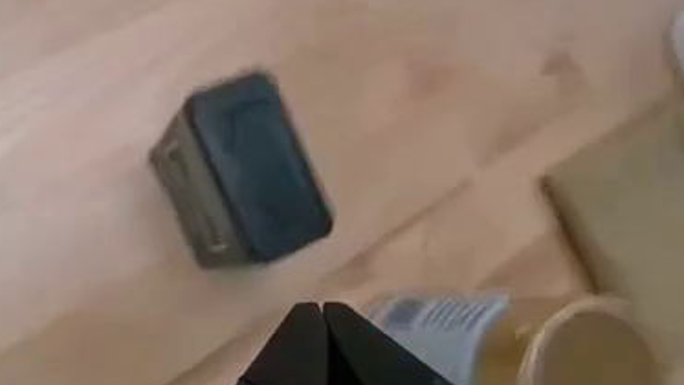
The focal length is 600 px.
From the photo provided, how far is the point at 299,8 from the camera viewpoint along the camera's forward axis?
0.933 feet

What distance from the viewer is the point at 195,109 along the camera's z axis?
0.174 meters

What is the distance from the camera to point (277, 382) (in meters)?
0.070

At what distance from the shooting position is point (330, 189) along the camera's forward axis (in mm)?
281

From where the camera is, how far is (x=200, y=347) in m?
0.245

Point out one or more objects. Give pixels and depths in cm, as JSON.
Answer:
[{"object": "dark rectangular block", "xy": [242, 175], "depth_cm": 17.8}]

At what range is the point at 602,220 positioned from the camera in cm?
33.2

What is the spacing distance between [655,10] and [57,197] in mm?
356

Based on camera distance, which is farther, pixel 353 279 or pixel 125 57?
pixel 353 279

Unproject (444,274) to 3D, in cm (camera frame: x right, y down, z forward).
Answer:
(4.9, 4.1, 30.3)

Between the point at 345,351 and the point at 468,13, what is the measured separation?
279mm

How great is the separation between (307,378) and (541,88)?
0.303 m

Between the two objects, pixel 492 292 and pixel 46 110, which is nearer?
pixel 46 110

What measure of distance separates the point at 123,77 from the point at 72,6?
0.036m

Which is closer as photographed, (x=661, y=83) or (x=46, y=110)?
(x=46, y=110)

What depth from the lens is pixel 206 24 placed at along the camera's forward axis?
0.863 ft

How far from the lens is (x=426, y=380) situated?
7.3 cm

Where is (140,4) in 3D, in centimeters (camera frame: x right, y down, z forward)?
(-8.7, -8.1, 25.1)
